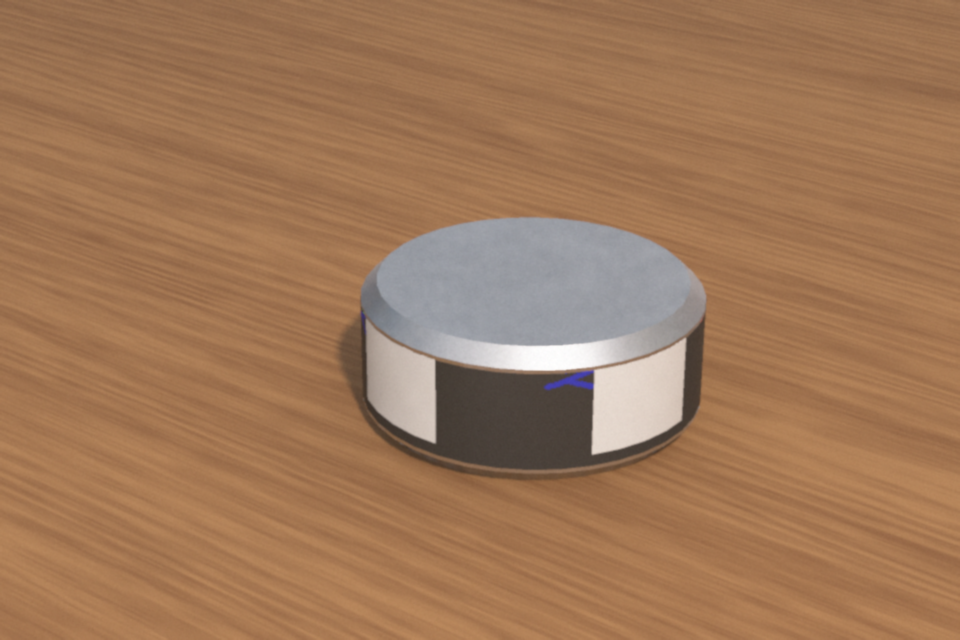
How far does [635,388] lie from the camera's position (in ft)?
1.509

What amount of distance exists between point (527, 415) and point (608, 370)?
21mm

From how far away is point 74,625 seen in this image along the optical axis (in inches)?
16.22

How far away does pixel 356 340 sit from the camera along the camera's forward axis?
1.753ft

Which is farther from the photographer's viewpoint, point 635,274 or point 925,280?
point 925,280

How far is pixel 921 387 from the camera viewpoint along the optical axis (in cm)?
51.1

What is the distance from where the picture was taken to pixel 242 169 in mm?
649

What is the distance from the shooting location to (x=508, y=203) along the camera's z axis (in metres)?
0.623

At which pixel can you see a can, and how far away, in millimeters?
[532,347], 452 millimeters

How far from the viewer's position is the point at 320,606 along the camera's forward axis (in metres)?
0.419

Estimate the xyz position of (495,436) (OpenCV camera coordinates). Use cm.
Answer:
(0.4, 2.7, 45.9)

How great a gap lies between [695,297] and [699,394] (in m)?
0.025

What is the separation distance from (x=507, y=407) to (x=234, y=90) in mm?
301

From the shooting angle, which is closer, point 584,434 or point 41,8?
point 584,434

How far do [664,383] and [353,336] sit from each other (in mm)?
105

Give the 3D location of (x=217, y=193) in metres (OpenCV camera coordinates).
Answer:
(-0.083, -0.040, 0.630)

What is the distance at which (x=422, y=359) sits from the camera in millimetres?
459

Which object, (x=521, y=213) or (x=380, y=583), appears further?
(x=521, y=213)
